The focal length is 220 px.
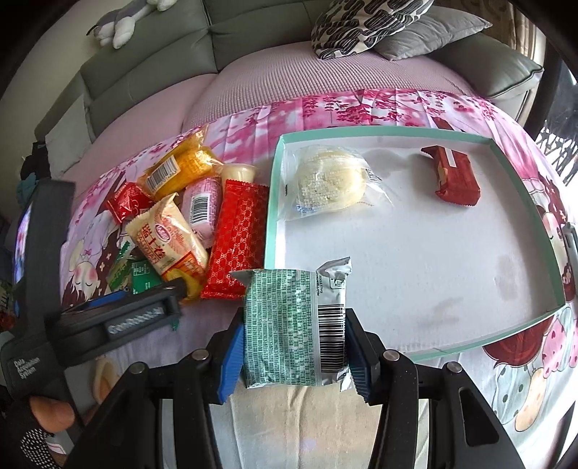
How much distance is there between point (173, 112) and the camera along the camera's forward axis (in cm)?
46.8

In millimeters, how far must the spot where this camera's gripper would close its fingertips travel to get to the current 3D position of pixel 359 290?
64

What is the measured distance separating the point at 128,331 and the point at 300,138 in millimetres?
240

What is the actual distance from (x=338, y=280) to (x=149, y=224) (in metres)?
0.164

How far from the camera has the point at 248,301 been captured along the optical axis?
0.105 metres

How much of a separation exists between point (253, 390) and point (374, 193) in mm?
191

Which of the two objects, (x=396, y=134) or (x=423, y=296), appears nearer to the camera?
(x=423, y=296)

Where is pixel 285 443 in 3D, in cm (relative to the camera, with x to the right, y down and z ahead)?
(-0.6, 14.7, 12.6)

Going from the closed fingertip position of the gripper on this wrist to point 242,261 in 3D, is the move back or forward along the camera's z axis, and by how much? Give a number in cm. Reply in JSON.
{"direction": "forward", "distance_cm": 4.9}

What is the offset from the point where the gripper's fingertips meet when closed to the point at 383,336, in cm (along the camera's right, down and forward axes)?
(6.7, 2.6, 2.0)

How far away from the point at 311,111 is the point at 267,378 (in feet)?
1.107

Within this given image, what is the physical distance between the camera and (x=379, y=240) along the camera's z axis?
0.181 metres

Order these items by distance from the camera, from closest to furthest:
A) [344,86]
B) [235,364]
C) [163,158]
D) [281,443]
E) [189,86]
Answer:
[235,364] → [281,443] → [163,158] → [344,86] → [189,86]

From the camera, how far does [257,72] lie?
0.402 meters

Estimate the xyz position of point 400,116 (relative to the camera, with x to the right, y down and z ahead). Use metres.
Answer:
(0.158, -0.203, 0.252)

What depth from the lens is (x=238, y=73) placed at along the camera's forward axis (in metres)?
0.443

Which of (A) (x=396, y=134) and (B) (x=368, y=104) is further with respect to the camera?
(B) (x=368, y=104)

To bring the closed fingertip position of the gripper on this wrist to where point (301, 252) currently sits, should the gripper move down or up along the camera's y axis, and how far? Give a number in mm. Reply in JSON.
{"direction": "up", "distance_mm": 38}

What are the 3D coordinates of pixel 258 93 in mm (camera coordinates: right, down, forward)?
(-70, -324, 358)

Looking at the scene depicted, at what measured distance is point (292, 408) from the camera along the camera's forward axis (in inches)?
5.46

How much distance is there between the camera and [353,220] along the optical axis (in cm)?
19.4

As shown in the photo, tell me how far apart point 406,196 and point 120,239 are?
1.229 ft

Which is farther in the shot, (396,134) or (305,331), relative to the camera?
(396,134)

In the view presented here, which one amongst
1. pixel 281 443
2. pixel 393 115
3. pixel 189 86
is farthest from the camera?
pixel 189 86

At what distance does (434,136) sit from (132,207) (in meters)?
0.399

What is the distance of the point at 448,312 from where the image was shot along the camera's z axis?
14.3 cm

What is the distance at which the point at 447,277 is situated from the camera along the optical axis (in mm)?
155
